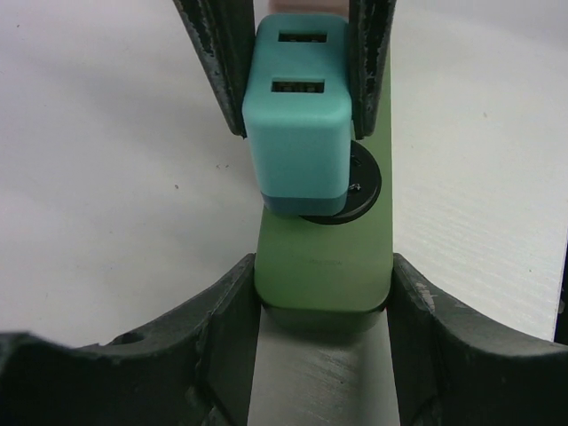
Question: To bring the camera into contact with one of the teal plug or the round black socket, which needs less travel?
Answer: The teal plug

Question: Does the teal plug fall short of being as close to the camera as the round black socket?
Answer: No

